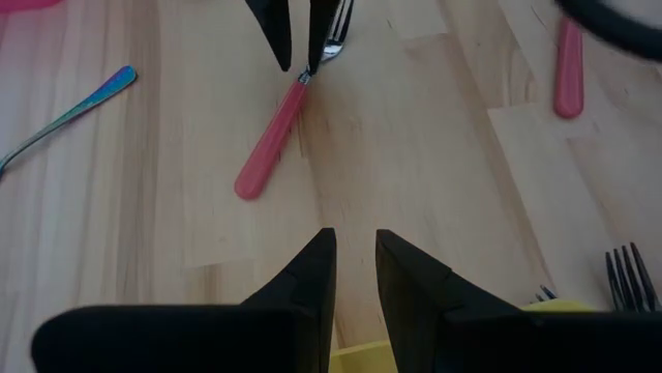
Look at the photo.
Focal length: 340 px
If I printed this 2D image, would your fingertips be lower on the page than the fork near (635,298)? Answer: no
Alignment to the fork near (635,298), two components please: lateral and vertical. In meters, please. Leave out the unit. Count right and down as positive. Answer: (+0.171, +0.074)
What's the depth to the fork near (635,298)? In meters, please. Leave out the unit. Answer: 0.198
